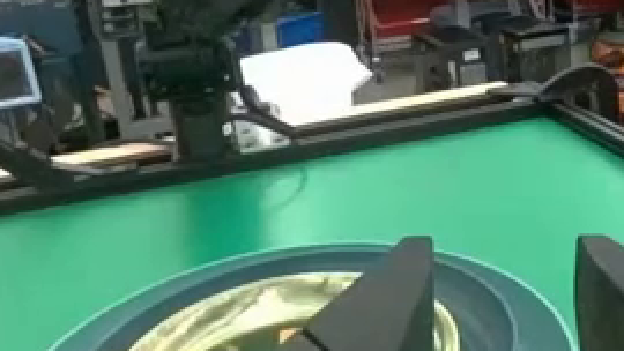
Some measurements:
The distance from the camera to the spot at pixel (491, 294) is 364 millimeters.
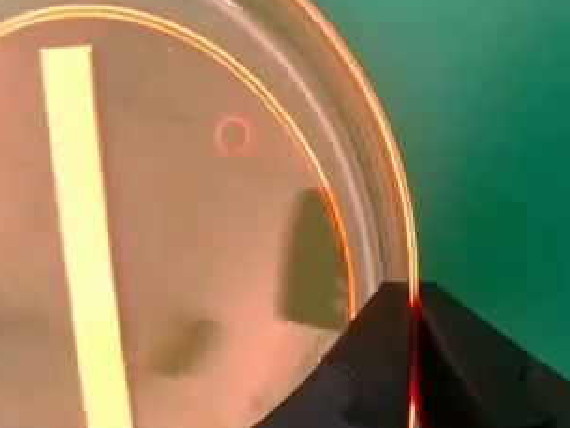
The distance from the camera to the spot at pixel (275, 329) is 131 millimeters.
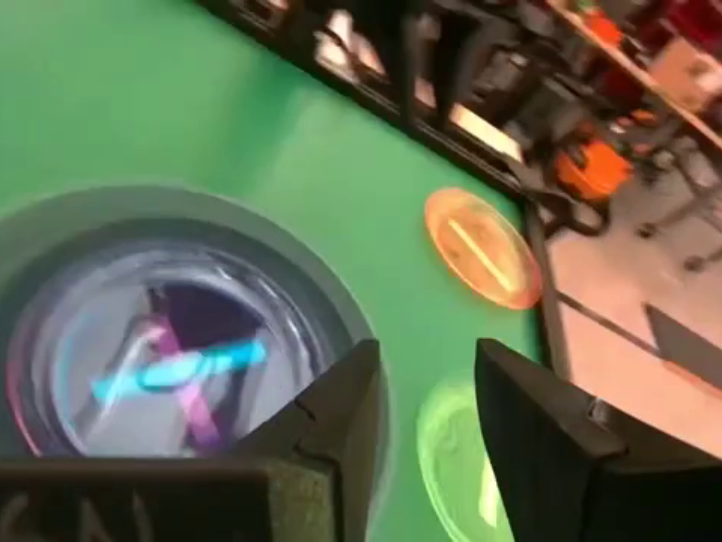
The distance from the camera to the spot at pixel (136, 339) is 265 millimeters.
